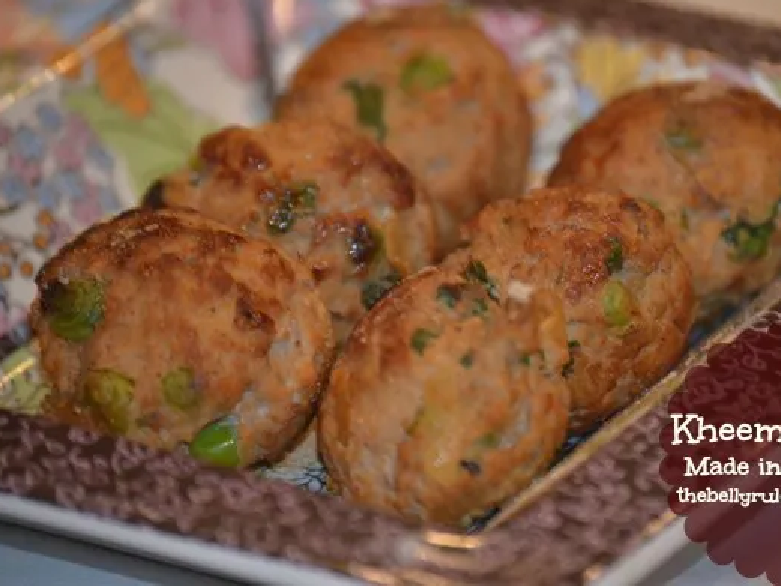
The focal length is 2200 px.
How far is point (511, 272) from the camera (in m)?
0.299
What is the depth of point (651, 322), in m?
0.306
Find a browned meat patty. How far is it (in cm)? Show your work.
Location: (183, 337)
Edge pixels: (39, 289), (322, 382)
Apparent size = √((322 − 39)² + (382 − 289)²) = 298 px
Physical size ≈ 4.0 cm
Distance from the camera = focal length × physical size ÷ apparent size = 2200 × 4.0 ÷ 298 = 29.5 cm
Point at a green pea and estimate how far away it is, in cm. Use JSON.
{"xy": [75, 308], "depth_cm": 29.8}
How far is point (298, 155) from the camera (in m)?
0.321
